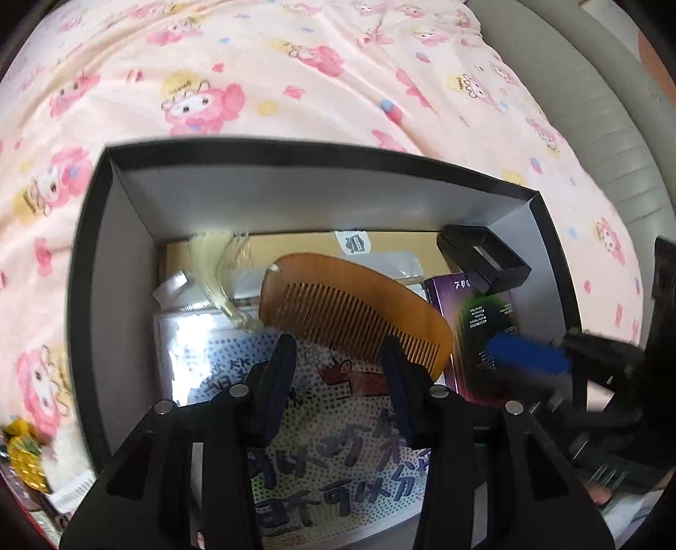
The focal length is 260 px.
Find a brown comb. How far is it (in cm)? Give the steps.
Position in the image: (336, 304)
Opposite edges: (344, 353), (374, 270)
Size in the image = sqrt((374 - 344)**2 + (353 - 270)**2) = 88 px
Physical size ~ 4.9 cm
Depth = focal length * physical size / size in the image = 260 * 4.9 / 88 = 14.5 cm
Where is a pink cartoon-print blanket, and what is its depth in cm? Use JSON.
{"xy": [393, 75], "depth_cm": 24.3}
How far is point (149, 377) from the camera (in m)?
0.096
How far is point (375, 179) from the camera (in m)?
0.128
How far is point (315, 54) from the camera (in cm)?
24.0
